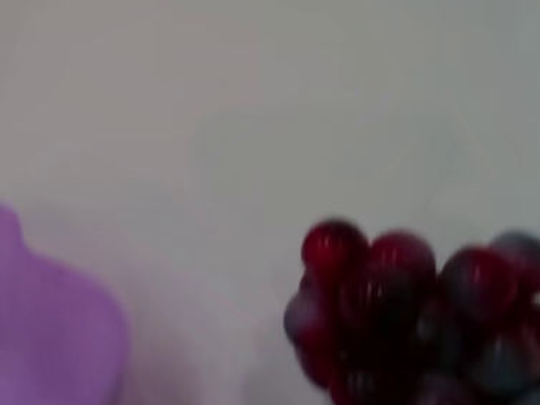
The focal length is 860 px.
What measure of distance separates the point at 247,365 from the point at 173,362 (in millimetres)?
28

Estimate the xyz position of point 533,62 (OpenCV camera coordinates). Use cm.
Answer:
(10.3, -5.5, 33.5)

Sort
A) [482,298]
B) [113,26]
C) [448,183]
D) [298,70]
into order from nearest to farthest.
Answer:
[482,298] → [448,183] → [298,70] → [113,26]

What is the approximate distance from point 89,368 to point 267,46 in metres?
0.170

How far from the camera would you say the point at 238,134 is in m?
0.360

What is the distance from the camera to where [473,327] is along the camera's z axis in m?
0.231

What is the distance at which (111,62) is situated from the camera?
413 mm

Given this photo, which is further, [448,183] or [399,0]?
[399,0]

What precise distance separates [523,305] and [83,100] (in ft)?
0.786

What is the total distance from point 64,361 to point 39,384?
2.4cm

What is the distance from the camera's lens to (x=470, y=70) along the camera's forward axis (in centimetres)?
34.2

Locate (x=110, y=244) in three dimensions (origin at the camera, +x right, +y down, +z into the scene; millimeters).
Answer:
(-64, 17, 348)

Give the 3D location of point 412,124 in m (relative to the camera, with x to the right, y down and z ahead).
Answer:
(0.056, -0.030, 0.335)

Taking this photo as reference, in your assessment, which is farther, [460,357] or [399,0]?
[399,0]

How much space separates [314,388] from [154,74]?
177 millimetres

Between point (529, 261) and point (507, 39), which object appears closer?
point (529, 261)

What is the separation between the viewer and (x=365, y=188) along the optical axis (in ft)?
1.065

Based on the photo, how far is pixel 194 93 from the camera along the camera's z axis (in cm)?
38.3

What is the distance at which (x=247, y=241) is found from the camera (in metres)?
0.328

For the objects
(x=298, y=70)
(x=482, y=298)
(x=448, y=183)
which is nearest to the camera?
(x=482, y=298)

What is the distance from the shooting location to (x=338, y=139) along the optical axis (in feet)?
1.125

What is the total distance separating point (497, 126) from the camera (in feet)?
1.059

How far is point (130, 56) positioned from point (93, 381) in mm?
182
